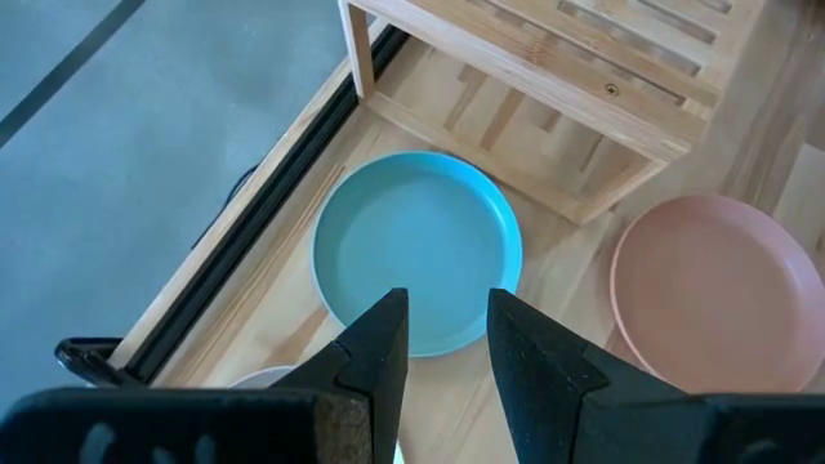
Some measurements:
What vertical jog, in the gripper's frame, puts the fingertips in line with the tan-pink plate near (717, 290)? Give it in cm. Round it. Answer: down 12
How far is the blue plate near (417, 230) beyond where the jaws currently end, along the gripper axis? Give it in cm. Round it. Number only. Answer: 28
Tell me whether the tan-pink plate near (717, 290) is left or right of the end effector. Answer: right
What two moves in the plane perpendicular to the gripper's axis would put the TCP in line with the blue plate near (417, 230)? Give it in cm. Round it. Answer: left 1 / down 7
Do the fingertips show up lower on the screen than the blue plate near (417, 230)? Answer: yes
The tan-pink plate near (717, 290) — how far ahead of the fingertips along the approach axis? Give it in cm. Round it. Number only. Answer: 25
